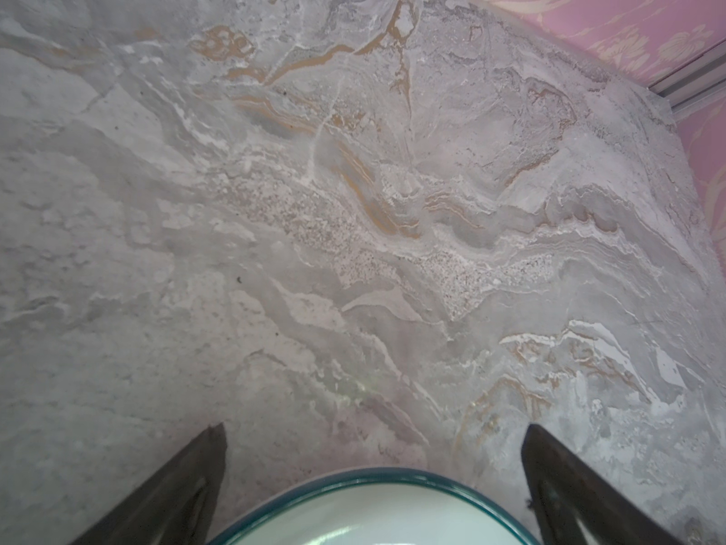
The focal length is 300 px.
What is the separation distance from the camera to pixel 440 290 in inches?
5.87

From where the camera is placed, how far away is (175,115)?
11.9 cm

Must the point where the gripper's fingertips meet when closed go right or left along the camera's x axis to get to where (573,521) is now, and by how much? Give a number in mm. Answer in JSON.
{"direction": "right", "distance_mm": 51}

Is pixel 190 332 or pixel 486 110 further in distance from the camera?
pixel 486 110

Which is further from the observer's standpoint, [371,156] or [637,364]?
[637,364]

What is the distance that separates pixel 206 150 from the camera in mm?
120

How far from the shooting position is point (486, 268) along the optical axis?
0.16 m

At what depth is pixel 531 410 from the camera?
0.15 m

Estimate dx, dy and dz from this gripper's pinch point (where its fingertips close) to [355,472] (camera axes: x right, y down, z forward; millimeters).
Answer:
(-5, 18, 17)

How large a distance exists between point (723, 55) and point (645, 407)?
1.182ft

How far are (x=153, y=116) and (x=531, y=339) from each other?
0.20 meters

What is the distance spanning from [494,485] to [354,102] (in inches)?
7.18

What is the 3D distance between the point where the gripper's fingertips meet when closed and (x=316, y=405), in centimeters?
2.9

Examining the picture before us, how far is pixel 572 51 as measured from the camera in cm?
25.5

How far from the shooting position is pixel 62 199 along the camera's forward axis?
101mm

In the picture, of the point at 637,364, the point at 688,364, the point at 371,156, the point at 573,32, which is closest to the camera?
the point at 371,156

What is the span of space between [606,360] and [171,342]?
23.4 cm

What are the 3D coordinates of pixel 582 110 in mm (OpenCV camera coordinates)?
(179, -123, 239)

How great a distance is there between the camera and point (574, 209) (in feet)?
0.68

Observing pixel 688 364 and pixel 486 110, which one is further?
pixel 688 364

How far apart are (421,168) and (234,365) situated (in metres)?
0.12

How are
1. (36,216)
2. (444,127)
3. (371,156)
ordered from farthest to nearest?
(444,127) → (371,156) → (36,216)

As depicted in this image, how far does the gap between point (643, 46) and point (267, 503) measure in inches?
18.26

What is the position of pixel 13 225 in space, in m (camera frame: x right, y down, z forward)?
(-0.104, -0.013, 0.095)

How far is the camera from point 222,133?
124 mm

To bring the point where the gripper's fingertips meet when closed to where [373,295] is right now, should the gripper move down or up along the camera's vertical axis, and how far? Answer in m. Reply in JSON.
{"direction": "up", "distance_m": 0.040}

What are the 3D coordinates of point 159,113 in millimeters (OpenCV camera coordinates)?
(-76, -56, 117)
